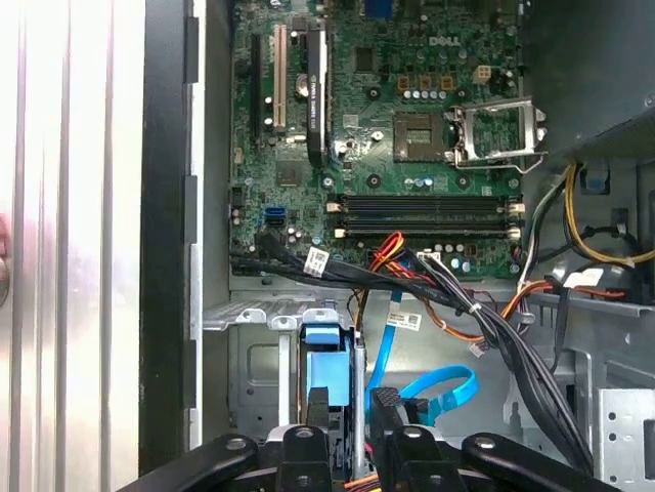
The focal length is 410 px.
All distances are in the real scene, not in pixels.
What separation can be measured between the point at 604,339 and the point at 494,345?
2.54 inches

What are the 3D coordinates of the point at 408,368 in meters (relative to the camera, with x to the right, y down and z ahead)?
(0.074, 0.104, 0.357)

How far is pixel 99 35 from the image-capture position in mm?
365

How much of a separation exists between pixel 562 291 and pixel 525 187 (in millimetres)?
117

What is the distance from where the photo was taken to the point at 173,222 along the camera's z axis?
18.4 cm

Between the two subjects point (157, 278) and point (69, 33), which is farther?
point (69, 33)

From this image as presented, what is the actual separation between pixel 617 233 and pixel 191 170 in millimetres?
355

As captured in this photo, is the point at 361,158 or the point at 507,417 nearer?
the point at 507,417

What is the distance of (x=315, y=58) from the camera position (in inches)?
10.86

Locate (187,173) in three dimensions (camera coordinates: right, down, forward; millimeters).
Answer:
(-64, -36, 189)

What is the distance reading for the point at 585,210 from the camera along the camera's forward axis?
35.3cm

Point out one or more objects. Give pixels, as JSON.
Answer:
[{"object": "dark plug", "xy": [416, 407]}]

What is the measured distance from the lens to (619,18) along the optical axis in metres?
0.24

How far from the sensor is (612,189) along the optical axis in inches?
13.90

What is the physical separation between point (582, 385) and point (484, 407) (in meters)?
0.08

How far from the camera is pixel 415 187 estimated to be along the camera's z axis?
1.126ft

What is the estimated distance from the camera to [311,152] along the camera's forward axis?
279mm

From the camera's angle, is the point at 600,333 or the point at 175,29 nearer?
the point at 175,29
